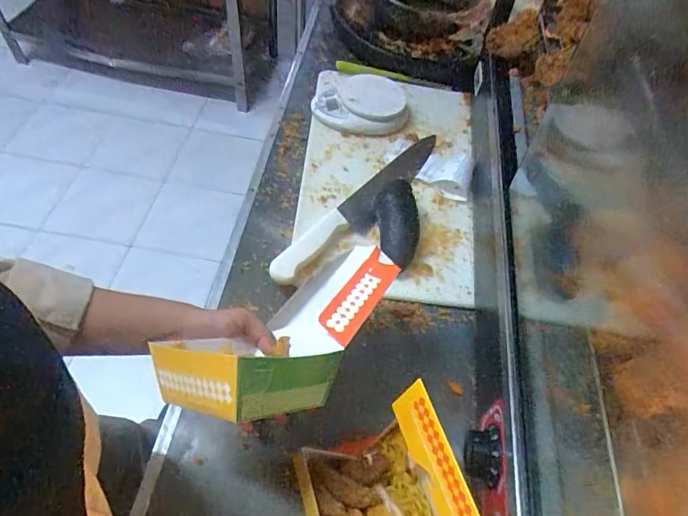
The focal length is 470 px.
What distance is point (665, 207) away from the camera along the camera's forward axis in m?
0.690

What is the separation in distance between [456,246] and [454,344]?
0.138 meters

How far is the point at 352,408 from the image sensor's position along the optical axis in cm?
49.0

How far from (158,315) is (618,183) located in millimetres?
640

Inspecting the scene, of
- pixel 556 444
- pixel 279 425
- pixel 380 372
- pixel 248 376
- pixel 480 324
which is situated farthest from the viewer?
pixel 480 324

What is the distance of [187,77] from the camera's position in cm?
199.5

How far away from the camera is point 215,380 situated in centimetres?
31.7

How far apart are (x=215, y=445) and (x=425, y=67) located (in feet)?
2.820

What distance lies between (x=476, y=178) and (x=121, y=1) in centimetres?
214.8

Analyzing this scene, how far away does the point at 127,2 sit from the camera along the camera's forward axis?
2.107m

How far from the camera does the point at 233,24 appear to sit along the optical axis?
6.133 ft

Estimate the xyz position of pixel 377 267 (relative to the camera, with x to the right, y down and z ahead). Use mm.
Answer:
(33, 9, 450)

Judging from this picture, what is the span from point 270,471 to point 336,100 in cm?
56.0

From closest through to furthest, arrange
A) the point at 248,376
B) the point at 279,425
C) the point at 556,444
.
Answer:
1. the point at 248,376
2. the point at 556,444
3. the point at 279,425

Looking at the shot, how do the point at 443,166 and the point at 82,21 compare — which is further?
the point at 82,21

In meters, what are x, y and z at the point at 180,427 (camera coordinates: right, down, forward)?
(-0.166, 0.173, 0.484)

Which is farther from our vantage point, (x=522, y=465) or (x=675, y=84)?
(x=675, y=84)

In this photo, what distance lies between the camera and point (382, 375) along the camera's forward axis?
531 mm

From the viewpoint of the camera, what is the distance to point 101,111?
2010mm

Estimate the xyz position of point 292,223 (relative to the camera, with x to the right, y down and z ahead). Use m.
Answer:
(-0.069, -0.047, 0.639)

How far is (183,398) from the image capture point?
0.347 metres

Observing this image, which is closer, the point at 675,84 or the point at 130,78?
the point at 675,84

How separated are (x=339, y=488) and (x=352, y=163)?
17.71 inches
